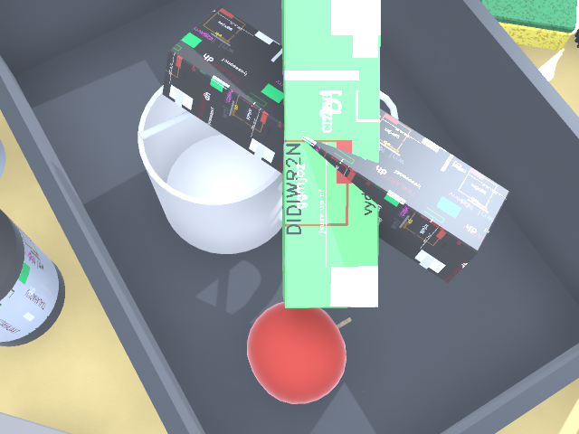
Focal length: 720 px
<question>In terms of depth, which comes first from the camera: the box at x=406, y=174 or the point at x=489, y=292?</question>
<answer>the box at x=406, y=174</answer>
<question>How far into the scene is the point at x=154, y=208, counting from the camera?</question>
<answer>48.5 centimetres</answer>
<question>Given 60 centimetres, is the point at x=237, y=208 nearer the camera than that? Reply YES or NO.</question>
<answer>YES</answer>
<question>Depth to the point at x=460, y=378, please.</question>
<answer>44.5 centimetres</answer>
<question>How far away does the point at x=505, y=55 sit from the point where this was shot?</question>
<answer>39.6 centimetres</answer>
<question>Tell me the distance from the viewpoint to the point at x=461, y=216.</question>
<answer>35.9 centimetres</answer>
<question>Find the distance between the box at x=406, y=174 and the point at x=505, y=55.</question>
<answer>9.5 centimetres</answer>
